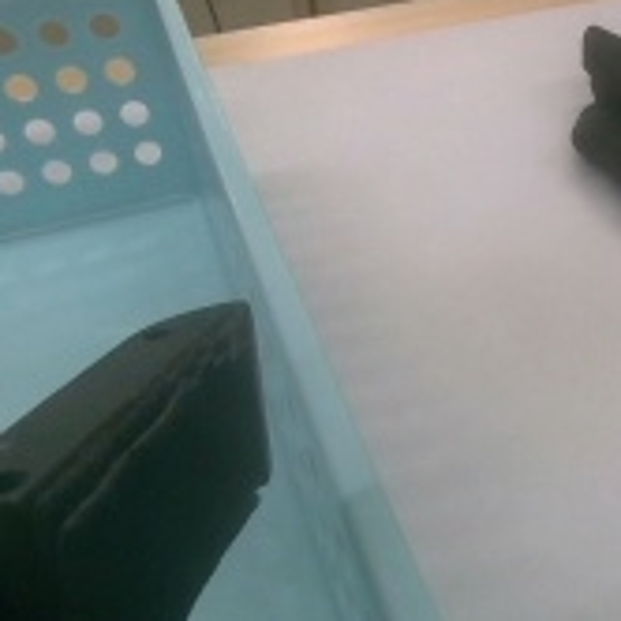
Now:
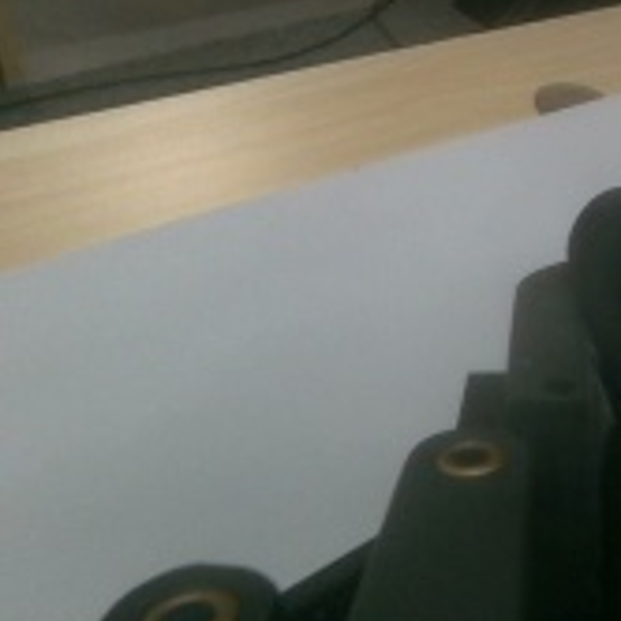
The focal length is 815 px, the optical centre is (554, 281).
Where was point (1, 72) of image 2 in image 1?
hidden
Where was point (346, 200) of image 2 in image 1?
[585, 16]
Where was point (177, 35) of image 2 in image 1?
hidden
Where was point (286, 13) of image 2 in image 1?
hidden
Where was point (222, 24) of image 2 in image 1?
hidden
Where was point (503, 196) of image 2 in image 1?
out of view
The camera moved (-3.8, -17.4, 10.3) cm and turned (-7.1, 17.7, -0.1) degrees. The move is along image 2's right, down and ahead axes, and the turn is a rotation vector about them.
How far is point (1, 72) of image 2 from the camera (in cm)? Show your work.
Match in image 1: hidden, so can't triangulate
Depth by eye ≈ 128.1 cm
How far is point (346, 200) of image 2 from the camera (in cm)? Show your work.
Match in image 1: (585, 16)
Lens distortion: small
Corrected for the turn = (585, 16) rotated by (7.1, -17.7, 0.1) degrees = (323, -115)
Disparity in y = -115 - 200 = -315 px
Pixels from centre = -115 - 281 = -396 px
Depth = (focal length × move down - pixels from centre × move ahead) / disparity = (815 × (-17.4) - (-396) × 10.3) / (-315) = (-14181 - (-4078.8)) / (-315) = -10102.2 / (-315) = 32.1 cm
